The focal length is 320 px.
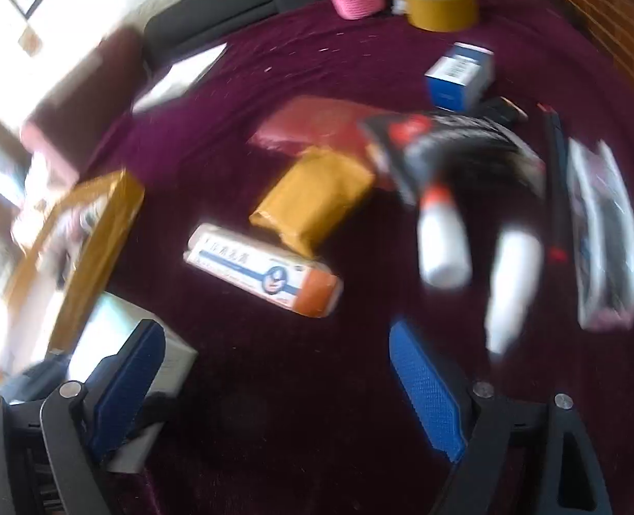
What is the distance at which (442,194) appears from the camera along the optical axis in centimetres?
18.5

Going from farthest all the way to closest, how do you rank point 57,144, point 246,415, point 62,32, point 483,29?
point 62,32, point 57,144, point 483,29, point 246,415

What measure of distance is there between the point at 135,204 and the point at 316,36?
1.208 ft

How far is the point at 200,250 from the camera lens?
0.782 ft

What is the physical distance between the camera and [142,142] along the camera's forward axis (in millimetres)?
442

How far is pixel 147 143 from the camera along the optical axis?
43.3cm

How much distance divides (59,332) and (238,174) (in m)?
0.241

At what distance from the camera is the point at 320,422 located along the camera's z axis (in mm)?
161

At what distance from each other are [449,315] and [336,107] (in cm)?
19.5

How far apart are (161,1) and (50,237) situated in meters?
1.715

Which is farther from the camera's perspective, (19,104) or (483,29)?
(19,104)

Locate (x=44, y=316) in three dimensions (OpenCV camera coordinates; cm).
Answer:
(-36.2, 8.8, 30.6)

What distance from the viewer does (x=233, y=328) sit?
211 mm

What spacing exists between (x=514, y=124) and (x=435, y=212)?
0.125 metres

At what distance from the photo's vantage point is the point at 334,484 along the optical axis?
13.9cm

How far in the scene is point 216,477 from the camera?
15.8 centimetres

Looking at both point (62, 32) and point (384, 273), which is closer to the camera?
point (384, 273)

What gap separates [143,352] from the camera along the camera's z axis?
87 millimetres

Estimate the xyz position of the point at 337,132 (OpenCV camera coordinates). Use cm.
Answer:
(1.8, -9.9, 23.9)

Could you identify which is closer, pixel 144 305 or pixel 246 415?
pixel 246 415

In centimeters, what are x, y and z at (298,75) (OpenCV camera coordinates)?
(-1.8, -23.1, 35.7)

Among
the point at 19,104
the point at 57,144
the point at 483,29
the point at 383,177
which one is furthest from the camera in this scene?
the point at 19,104

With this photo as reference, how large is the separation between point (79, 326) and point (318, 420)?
25.1 cm
